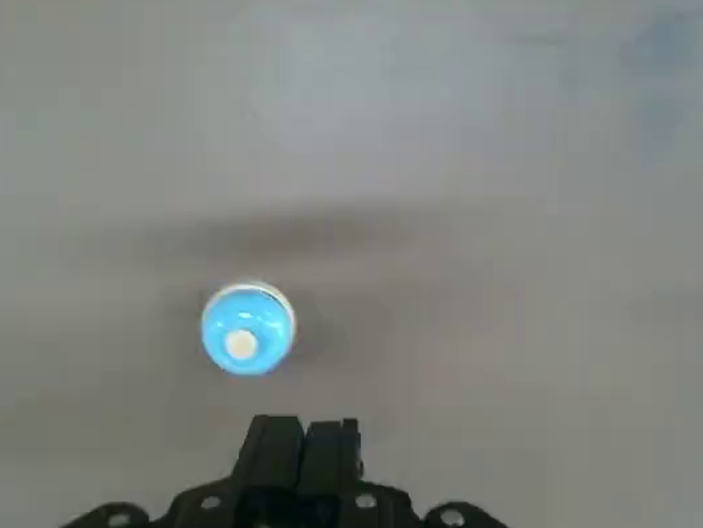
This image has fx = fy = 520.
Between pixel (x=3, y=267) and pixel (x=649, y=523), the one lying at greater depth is pixel (x=649, y=523).
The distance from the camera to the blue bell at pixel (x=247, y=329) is 32.8 centimeters.
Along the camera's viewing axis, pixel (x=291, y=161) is 33.9 centimeters out.
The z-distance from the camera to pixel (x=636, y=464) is 40.2 centimeters.
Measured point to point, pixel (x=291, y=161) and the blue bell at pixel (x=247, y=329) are 11.4 centimeters apart.
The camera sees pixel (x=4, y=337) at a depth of 35.3 centimeters.
